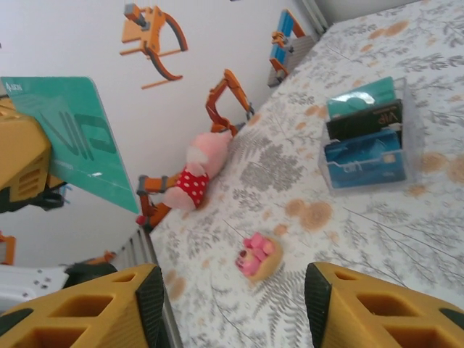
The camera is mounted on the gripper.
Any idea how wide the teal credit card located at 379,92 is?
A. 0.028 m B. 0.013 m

A

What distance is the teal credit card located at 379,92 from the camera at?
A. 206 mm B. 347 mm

B

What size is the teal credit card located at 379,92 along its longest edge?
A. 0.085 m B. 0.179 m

A

